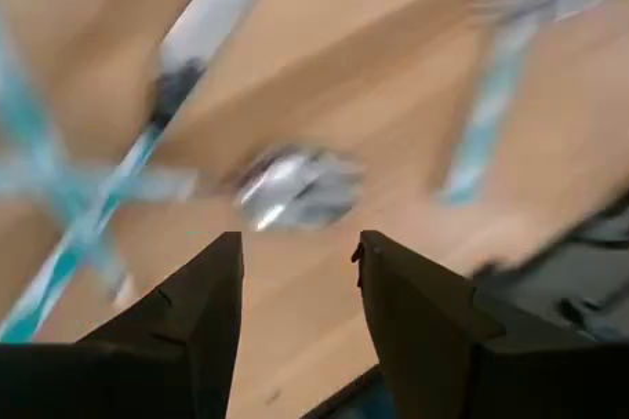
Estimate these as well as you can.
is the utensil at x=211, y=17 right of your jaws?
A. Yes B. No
B. No
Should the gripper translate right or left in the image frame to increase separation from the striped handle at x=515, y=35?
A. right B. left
B. left
